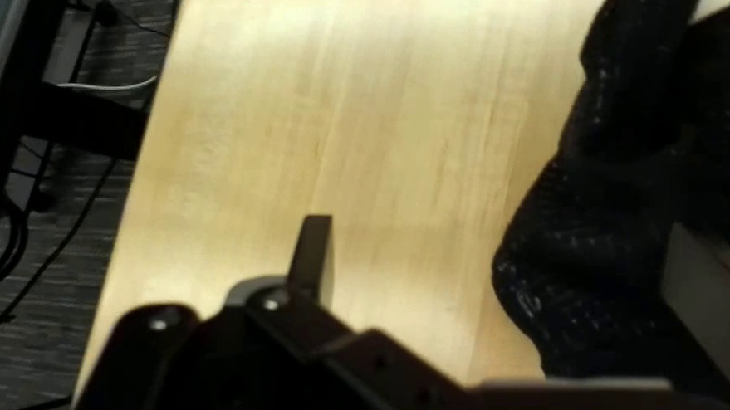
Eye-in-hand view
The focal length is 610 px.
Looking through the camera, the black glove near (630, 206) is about 18.9cm away.
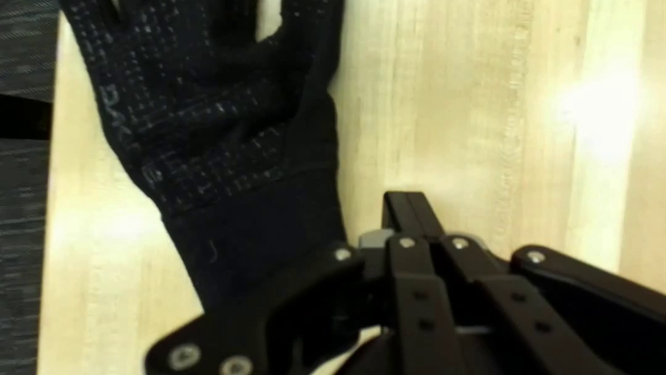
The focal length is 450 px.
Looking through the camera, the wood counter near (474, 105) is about 22.2cm away.
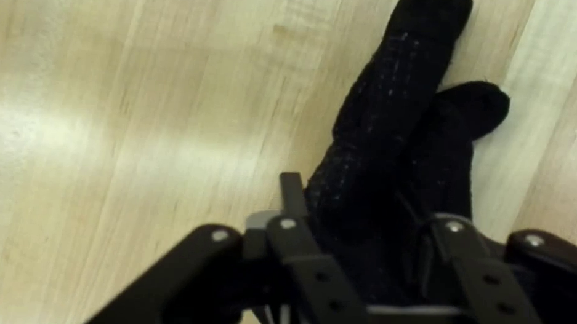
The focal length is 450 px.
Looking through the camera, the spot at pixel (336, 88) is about 21.2cm away.
